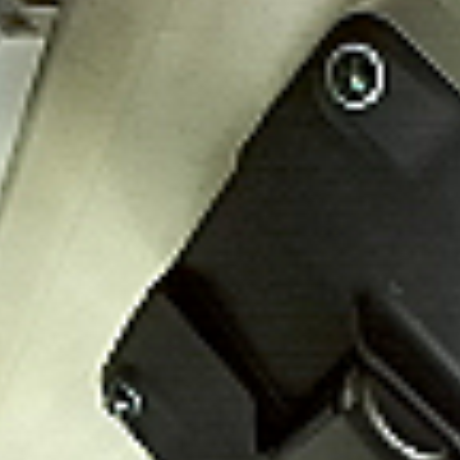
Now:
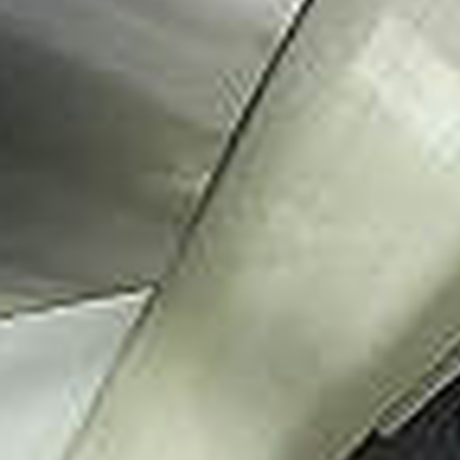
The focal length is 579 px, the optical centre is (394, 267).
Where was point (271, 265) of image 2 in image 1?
[166, 14]
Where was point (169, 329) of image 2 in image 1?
[73, 92]
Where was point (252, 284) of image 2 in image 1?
[149, 36]
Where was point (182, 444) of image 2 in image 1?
[103, 205]
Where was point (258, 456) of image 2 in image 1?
[177, 208]
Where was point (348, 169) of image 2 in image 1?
out of view
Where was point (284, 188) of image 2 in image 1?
out of view
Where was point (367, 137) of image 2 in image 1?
out of view
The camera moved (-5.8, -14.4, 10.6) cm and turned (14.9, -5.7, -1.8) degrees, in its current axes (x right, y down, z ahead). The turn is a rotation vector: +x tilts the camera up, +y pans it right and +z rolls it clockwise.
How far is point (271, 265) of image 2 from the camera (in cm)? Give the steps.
Match in image 1: (166, 14)
Lens distortion: small
Without the rotation = (166, 14) rotated by (-14.9, 5.7, 1.8) degrees = (249, 178)
Parallax in y = 178 − 265 = -87 px
Pixels from centre = 178 − 267 = -89 px
Depth = (focal length × move down − pixels from centre × move ahead) ÷ parallax = (579 × (-14.4) − (-89) × 10.6) ÷ (-87) = (-8337.6 − (-943.4)) ÷ (-87) = -7394.2 ÷ (-87) = 85.0 cm
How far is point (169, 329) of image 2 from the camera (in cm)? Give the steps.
Match in image 1: (73, 92)
Lens distortion: small
Without the rotation = (73, 92) rotated by (-14.9, 5.7, 1.8) degrees = (159, 244)
Parallax in y = 244 − 329 = -85 px
Pixels from centre = 244 − 267 = -23 px
Depth = (focal length × move down − pixels from centre × move ahead) ÷ parallax = (579 × (-14.4) − (-23) × 10.6) ÷ (-85) = (-8337.6 − (-243.8)) ÷ (-85) = -8093.8 ÷ (-85) = 95.2 cm
